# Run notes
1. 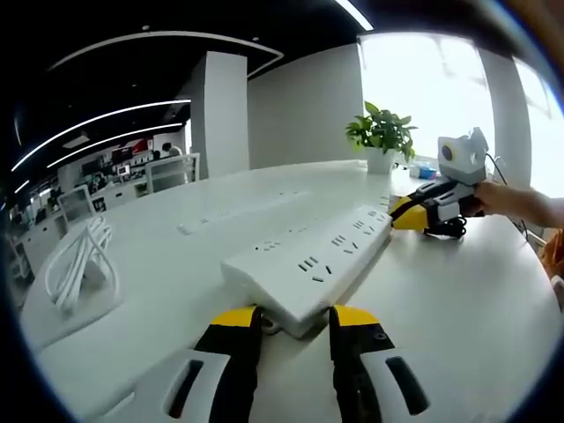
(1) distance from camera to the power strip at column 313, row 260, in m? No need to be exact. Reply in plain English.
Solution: Measured from the camera, the power strip at column 313, row 260 is 0.13 metres away.
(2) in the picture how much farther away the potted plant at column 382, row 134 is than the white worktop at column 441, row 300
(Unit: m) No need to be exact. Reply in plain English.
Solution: Along the viewing axis, the potted plant at column 382, row 134 lies beyond the white worktop at column 441, row 300 by 0.60 metres.
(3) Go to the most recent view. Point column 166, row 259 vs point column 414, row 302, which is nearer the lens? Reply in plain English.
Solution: The nearer to the camera, of point column 166, row 259 and point column 414, row 302, is point column 414, row 302.
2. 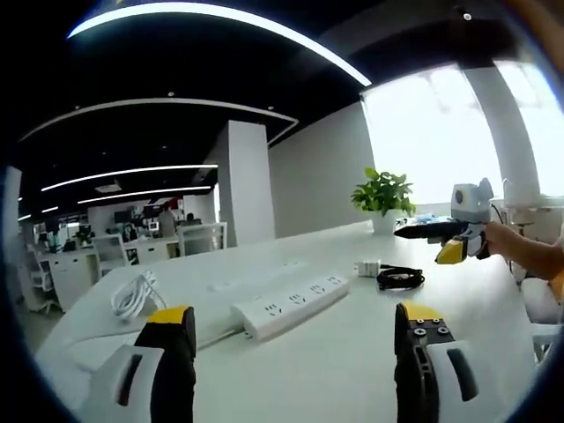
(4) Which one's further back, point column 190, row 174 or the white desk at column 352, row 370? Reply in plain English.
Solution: Depth comparison of point column 190, row 174 and the white desk at column 352, row 370: the farther is point column 190, row 174.
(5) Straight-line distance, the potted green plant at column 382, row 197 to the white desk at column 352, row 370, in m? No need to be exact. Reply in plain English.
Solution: The estimated distance from the white desk at column 352, row 370 to the potted green plant at column 382, row 197 is 0.87 metres.
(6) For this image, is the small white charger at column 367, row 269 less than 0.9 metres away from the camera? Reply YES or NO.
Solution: YES
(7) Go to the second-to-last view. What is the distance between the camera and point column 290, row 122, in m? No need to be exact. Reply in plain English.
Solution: In camera coordinates, point column 290, row 122 has a depth of 2.64 metres.
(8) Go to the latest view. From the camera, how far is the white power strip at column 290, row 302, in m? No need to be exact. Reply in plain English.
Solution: From where the picture was taken, the white power strip at column 290, row 302 is about 0.26 metres away.
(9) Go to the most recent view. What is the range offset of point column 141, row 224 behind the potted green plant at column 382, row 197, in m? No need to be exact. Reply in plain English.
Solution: The camera's distance to point column 141, row 224 is greater than its distance to the potted green plant at column 382, row 197 by 2.98 metres.
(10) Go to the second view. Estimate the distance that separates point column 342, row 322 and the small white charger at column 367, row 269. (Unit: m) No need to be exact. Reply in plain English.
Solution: Point column 342, row 322 and the small white charger at column 367, row 269 sit about 0.18 metres from each other.
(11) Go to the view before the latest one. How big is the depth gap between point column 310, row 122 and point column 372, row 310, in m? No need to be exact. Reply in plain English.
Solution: Point column 310, row 122 is more remote from the camera than point column 372, row 310 by 2.30 metres.
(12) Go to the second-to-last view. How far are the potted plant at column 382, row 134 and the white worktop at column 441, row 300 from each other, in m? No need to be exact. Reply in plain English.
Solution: The vector from the potted plant at column 382, row 134 to the white worktop at column 441, row 300 has a length of 0.81 metres.
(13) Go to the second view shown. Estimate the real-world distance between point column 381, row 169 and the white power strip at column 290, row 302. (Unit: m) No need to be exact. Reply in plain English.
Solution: Point column 381, row 169 and the white power strip at column 290, row 302 sit about 2.39 metres from each other.
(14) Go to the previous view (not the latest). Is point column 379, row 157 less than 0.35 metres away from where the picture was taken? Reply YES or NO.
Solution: NO
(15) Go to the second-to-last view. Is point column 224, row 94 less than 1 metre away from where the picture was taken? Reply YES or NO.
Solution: NO
